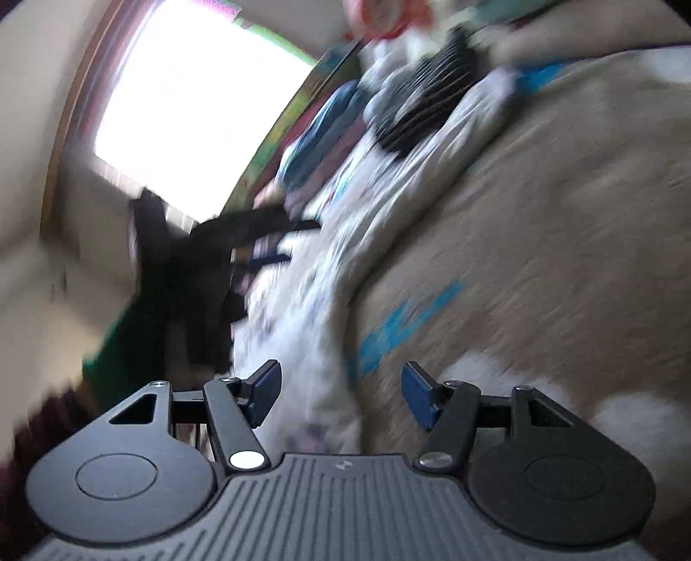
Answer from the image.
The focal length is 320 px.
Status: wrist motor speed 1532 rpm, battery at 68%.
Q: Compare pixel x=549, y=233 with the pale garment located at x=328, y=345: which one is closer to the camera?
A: In this photo, of pixel x=549, y=233 and the pale garment located at x=328, y=345, the one closer to the camera is pixel x=549, y=233.
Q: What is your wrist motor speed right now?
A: 1532 rpm
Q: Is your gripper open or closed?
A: Open
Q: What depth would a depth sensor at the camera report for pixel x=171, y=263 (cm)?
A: Measured from the camera, pixel x=171, y=263 is 19.3 cm away.
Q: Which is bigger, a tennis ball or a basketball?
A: A basketball
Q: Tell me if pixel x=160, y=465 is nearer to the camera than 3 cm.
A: no
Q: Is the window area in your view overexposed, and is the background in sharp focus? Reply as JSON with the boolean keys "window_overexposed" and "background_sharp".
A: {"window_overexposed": true, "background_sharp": false}
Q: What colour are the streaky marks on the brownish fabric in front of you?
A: Bright blue
